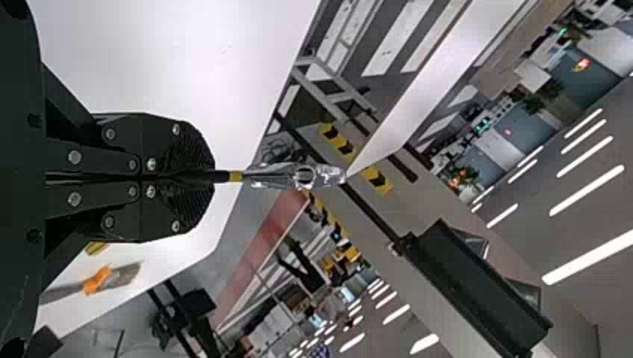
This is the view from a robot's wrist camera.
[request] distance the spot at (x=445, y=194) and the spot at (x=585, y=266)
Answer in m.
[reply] The distance from the spot at (x=445, y=194) to the spot at (x=585, y=266) is 1.96 m.
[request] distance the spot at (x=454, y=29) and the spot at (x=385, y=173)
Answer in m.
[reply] The distance from the spot at (x=454, y=29) to the spot at (x=385, y=173) is 1.89 m.
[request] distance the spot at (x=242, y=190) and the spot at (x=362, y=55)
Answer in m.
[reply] The distance from the spot at (x=242, y=190) to the spot at (x=362, y=55) is 1.44 m.
